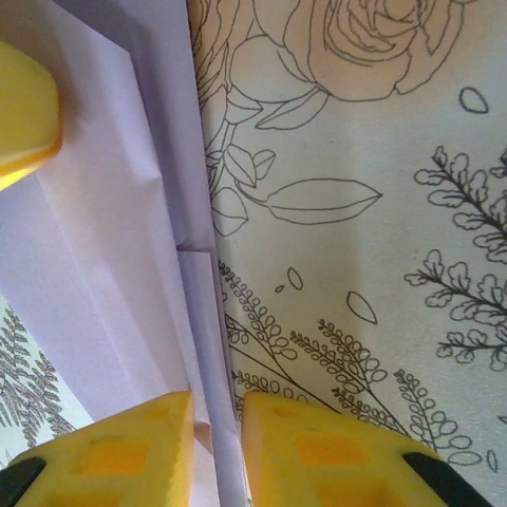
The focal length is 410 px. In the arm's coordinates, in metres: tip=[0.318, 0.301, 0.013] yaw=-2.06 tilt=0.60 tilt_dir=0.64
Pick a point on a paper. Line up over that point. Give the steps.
Paper: at (109, 265)
Going straight down, the gripper lands at: (224, 407)
Error right in the picture ≈ -0.030 m
Error up in the picture ≈ 0.031 m
Picture right, in the arm's axes = (cos(yaw), sin(yaw)) = (cos(-2.06), sin(-2.06)) = (-0.470, -0.883)
Picture up, in the arm's axes = (-sin(yaw), cos(yaw)) = (0.883, -0.470)
Move = error right · picture right + error up · picture up = -0.030 · (-0.470, -0.883) + 0.031 · (0.883, -0.470) = (0.041, 0.012) m
New position = tip + move = (0.318, 0.301) + (0.041, 0.012) = (0.359, 0.313) m
Length of the move = √(0.041² + 0.012²) = 0.043 m
Lined up to begin with (within 0.02 m)? 0.043 ≥ 0.02, so no
